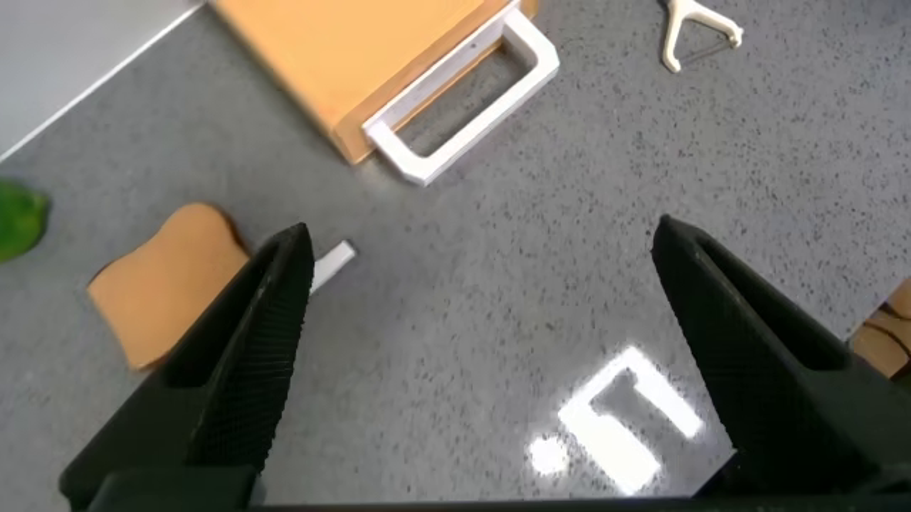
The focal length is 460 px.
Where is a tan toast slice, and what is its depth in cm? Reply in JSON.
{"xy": [157, 285], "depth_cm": 33.6}
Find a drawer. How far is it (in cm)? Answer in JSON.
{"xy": [356, 57], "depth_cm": 30.5}
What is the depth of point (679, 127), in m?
0.369
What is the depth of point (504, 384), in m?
0.342
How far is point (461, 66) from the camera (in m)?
0.345
